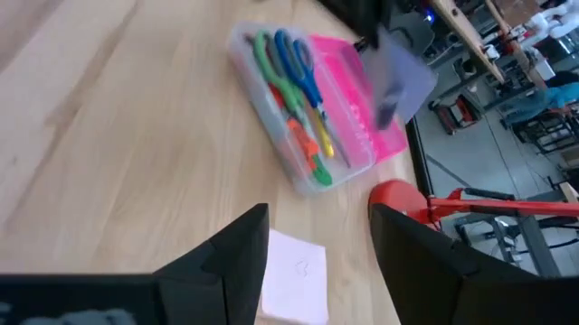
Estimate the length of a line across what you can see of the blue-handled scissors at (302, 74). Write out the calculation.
True size ~ 16.3 cm
Endpoints: (285, 30), (333, 150)
Apparent size = sqrt((333 - 285)**2 + (150 - 30)**2) = 129 px
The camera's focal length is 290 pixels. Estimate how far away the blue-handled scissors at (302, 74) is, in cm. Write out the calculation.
Depth = focal length * true size / apparent size = 290 * 16.3 / 129 = 36.6 cm
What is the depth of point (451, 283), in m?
0.060
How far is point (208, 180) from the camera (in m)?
0.264
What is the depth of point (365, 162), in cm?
38.6
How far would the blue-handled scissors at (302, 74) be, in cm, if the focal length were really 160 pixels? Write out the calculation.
Depth = focal length * true size / apparent size = 160 * 16.3 / 129 = 20.2 cm
